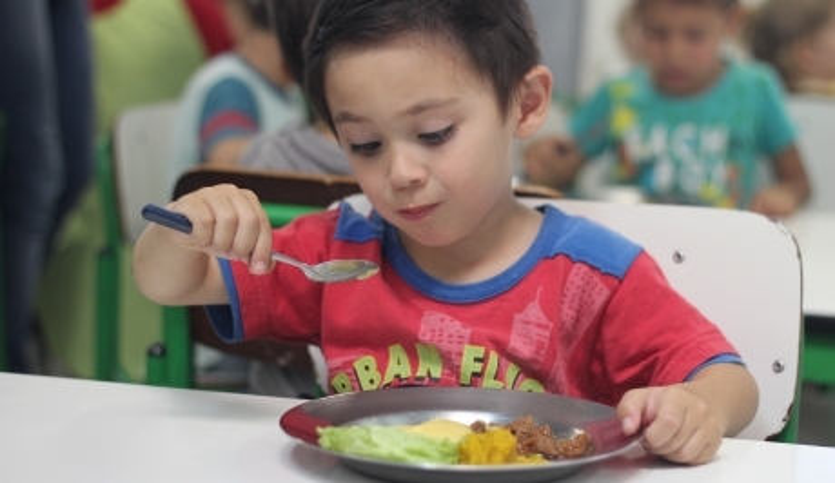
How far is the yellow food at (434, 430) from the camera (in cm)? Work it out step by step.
Edges: (407, 425), (465, 435)
True span ~ 3.7 cm
Apparent span = sqrt((465 - 407)**2 + (435 - 425)**2) = 59 px
Focal length ~ 1690 px
Depth = focal length * true span / apparent span = 1690 * 3.7 / 59 = 106.0 cm
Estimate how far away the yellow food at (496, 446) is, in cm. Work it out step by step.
Edges: (459, 463), (544, 459)
True span ~ 5.0 cm
Apparent span = sqrt((544 - 459)**2 + (463 - 459)**2) = 85 px
Depth = focal length * true span / apparent span = 1690 * 5.0 / 85 = 99.4 cm
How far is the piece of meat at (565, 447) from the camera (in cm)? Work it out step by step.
Edges: (531, 447), (590, 443)
True span ~ 3.6 cm
Apparent span = sqrt((590 - 531)**2 + (447 - 443)**2) = 59 px
Depth = focal length * true span / apparent span = 1690 * 3.6 / 59 = 103.1 cm
